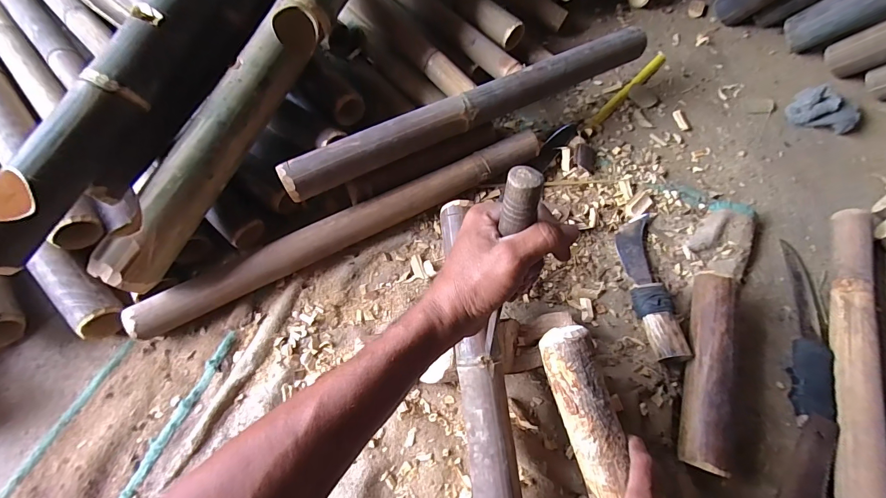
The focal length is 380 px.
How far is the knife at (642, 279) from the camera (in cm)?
58.1
